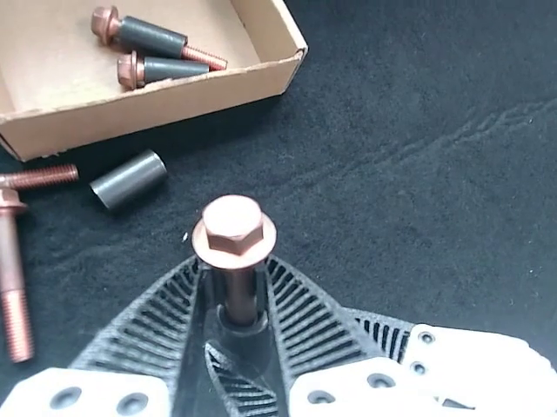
1. Measured from the camera, is the copper bolt at column 233, row 228 farther than the point at column 381, row 17? True or false?
False
2. How far does the point at column 305, row 339 lie from the point of view of this shot?
The point at column 305, row 339 appears at a camera distance of 9.0 centimeters.
3. Is the loose sleeve at column 129, row 180 more distant from the camera than 10 centimeters? True or false?
True
